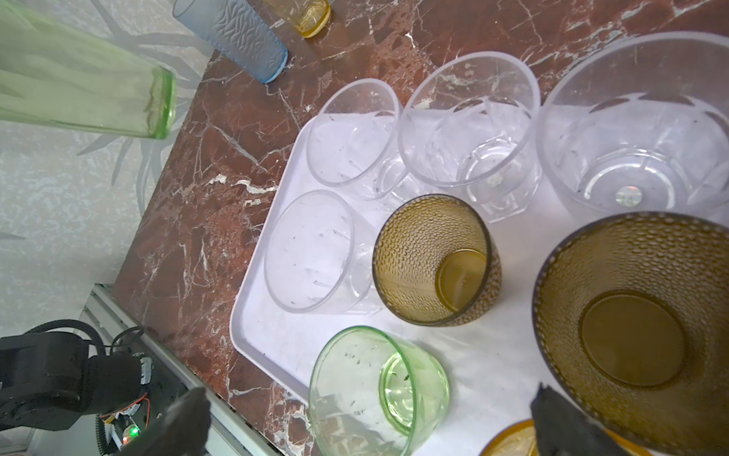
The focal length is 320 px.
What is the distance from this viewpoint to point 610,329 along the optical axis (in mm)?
192

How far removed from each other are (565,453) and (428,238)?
16.6 centimetres

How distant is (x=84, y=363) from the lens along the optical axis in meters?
0.378

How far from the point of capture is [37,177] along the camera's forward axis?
575mm

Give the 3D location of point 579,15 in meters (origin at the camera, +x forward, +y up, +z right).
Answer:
(0.265, 0.167, 0.180)

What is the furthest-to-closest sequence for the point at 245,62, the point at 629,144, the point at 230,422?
the point at 245,62 → the point at 230,422 → the point at 629,144

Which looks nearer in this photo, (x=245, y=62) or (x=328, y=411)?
(x=328, y=411)

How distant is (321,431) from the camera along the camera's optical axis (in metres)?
0.197

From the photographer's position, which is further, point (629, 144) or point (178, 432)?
point (629, 144)

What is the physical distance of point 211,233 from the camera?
47.9cm

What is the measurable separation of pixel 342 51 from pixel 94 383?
48.5cm

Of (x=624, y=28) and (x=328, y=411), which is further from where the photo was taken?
(x=624, y=28)

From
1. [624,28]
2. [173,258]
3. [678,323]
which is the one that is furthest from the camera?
[173,258]

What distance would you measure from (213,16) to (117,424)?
52.2 centimetres

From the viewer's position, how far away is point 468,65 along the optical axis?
203mm

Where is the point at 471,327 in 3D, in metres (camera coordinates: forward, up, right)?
(0.240, -0.068, 0.079)

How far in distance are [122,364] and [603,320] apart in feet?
1.678

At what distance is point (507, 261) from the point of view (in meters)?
0.239

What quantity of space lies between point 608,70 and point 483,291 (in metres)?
0.122

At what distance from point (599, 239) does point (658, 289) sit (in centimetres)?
7.2

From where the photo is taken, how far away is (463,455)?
0.221 m

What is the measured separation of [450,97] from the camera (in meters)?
0.224

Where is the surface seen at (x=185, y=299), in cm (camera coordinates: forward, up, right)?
(46.8, -9.4, -25.5)
